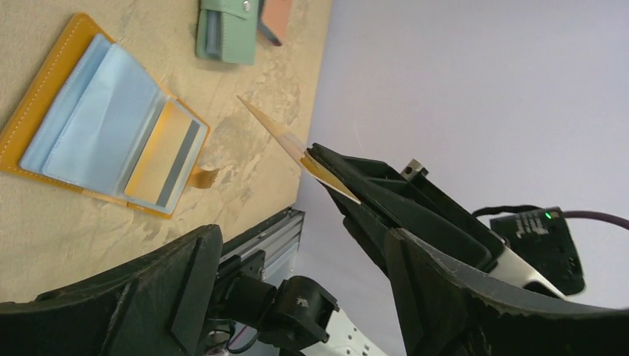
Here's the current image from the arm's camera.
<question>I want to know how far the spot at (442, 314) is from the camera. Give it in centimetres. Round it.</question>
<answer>8 cm.</answer>
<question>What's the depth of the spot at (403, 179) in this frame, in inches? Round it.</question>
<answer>9 in.</answer>
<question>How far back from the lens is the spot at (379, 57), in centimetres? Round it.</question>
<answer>63 cm.</answer>
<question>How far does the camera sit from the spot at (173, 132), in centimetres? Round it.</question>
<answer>28 cm.</answer>
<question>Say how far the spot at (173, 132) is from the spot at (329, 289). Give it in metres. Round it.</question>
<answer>0.57 m.</answer>
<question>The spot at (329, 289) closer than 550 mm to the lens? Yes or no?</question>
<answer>No.</answer>
